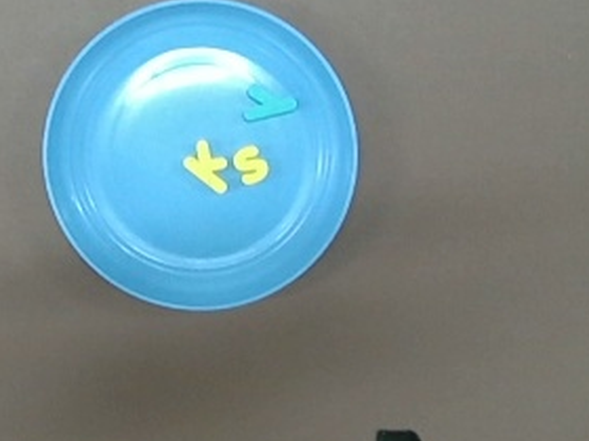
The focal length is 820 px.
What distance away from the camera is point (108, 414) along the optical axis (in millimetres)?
549

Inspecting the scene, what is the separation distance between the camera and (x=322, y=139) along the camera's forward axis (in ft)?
1.74

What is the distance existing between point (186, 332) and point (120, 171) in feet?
0.38

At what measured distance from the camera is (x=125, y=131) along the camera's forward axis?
51.4 centimetres

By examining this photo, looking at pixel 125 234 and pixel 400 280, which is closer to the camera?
pixel 125 234

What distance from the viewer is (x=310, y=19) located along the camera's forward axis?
529 mm

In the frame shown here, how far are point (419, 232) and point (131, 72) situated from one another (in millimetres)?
217

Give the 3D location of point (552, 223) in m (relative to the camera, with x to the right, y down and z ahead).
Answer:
(0.169, 0.001, 0.571)

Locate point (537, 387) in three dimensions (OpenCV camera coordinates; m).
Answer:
(0.161, 0.111, 0.585)

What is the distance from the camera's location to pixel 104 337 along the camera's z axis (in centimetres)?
54.1

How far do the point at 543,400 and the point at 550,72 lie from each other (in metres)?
0.22

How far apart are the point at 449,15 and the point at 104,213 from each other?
25.9 centimetres

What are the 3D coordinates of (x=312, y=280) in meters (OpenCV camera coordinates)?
(0.010, 0.039, 0.554)

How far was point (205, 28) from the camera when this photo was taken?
0.51 m

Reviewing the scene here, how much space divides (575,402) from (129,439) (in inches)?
11.88

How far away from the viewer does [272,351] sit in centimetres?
55.8

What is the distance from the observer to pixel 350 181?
0.52 m

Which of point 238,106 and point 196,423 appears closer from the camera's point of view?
point 238,106

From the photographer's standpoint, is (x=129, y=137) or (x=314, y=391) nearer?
(x=129, y=137)

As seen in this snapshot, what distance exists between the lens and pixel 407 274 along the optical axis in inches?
22.15

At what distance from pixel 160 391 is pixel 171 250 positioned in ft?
0.32
